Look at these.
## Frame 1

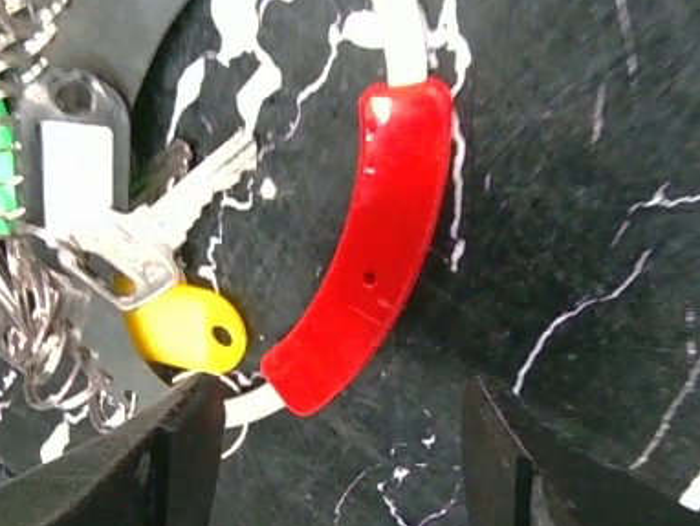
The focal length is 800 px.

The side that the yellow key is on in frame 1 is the left.
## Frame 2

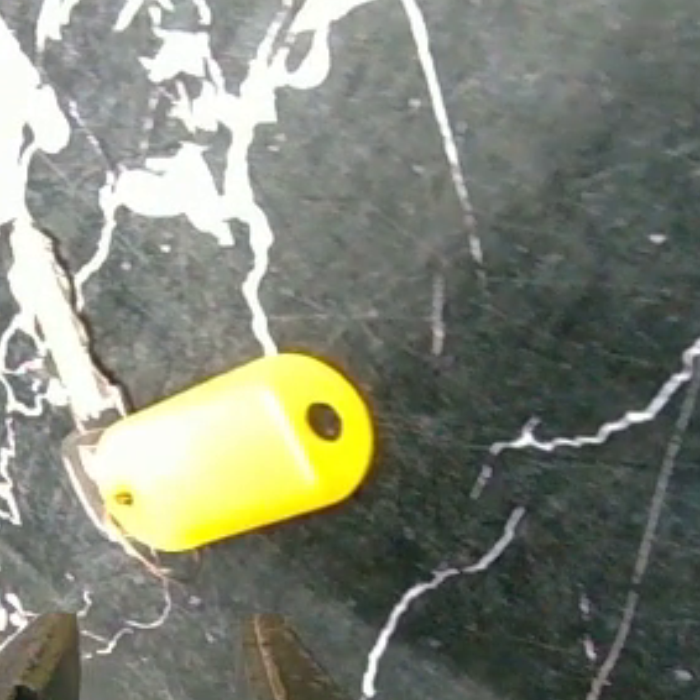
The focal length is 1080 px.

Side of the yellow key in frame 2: left.
